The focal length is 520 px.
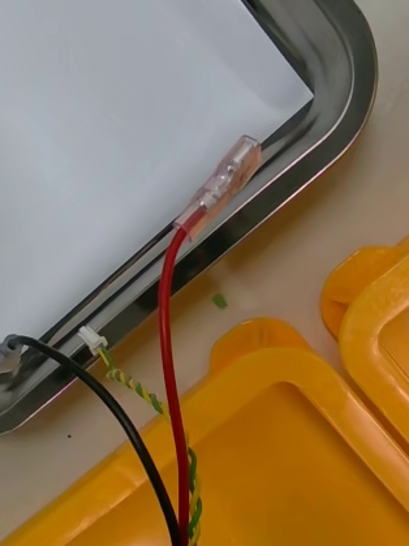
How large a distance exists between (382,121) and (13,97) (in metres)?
0.166

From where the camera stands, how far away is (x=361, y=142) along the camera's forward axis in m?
0.244

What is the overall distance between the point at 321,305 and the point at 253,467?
0.096m

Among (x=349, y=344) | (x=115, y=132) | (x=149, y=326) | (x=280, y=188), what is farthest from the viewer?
(x=149, y=326)

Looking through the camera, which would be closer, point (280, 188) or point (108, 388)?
point (280, 188)

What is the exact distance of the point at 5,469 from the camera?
27.6 cm

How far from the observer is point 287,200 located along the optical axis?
21.5cm

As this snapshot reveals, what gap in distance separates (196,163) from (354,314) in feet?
0.331

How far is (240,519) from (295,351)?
142 mm

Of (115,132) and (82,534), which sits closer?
(115,132)

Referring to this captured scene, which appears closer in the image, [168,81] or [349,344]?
[349,344]

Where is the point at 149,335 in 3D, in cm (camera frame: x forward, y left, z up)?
(26.1, 2.8, -3.2)

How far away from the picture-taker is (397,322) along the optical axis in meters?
0.257

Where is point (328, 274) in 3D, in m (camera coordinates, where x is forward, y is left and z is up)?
(0.255, -0.061, -0.001)

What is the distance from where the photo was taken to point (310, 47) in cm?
22.4

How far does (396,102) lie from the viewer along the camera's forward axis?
24.1cm

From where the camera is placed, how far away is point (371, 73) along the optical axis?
20.6 centimetres

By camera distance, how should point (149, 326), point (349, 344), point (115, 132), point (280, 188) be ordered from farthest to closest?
point (149, 326) > point (115, 132) > point (280, 188) > point (349, 344)

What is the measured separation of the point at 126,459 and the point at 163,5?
19.1 centimetres

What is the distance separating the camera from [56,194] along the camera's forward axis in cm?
24.2

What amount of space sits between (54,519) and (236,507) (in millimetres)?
112

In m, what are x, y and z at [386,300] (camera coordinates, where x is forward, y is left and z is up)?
(0.189, -0.066, -0.010)

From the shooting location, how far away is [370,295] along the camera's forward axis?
0.617ft
